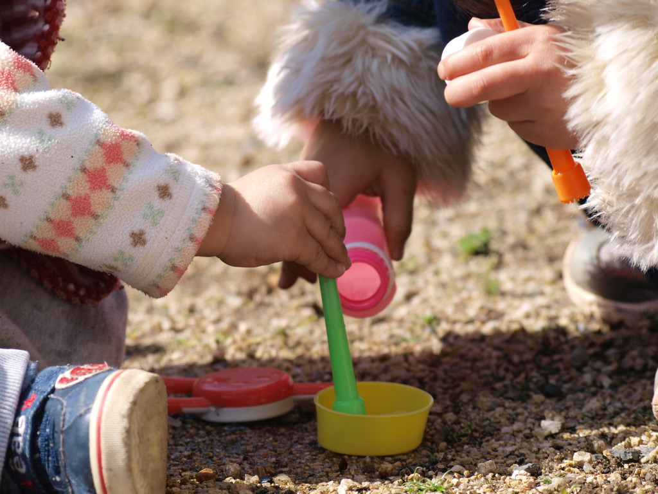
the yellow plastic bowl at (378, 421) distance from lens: 68 cm
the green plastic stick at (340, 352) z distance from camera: 71 cm
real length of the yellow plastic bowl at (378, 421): 7 cm
